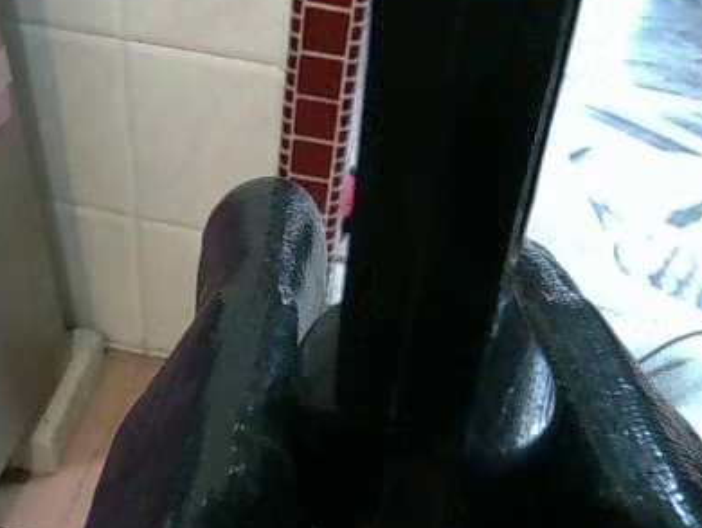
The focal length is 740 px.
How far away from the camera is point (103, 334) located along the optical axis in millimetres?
1015

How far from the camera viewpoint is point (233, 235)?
0.294 feet

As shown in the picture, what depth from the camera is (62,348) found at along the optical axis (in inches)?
35.74

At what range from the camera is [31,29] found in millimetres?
754

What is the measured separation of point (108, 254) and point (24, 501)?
0.304 m

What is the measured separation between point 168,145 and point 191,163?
1.27 inches

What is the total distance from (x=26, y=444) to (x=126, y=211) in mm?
294

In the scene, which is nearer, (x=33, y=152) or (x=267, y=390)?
(x=267, y=390)

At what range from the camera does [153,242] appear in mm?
900

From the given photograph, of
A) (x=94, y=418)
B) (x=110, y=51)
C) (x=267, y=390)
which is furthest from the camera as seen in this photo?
(x=94, y=418)

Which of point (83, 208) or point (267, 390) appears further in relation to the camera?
point (83, 208)

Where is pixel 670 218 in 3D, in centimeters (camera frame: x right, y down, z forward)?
(63.4, -9.1, 147.7)

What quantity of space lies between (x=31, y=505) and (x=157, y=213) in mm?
367

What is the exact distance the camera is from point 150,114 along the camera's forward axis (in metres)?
0.791

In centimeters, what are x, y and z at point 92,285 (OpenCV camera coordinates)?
(-34.2, 2.8, 96.5)

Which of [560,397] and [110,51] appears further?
[110,51]

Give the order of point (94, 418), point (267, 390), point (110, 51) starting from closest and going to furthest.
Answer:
point (267, 390) → point (110, 51) → point (94, 418)

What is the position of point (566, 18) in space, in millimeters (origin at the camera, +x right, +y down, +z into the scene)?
(17, -19, 57)

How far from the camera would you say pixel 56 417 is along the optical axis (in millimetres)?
884

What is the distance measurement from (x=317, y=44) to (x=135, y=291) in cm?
43.1

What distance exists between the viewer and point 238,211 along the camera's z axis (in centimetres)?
9.6

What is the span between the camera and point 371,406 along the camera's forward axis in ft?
0.200
